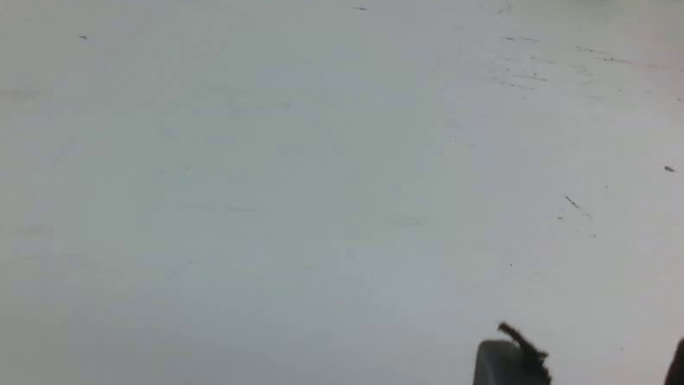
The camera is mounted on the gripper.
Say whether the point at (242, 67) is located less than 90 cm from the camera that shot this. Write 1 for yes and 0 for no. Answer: 1
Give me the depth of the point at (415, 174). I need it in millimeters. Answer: 330 mm.
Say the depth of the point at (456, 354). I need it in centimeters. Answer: 26.7 cm or so.
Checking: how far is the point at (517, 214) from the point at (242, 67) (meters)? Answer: Around 0.139 m, point to point.
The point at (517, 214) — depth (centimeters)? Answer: Roughly 32.5 cm.
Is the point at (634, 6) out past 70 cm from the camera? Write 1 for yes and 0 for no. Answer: 0
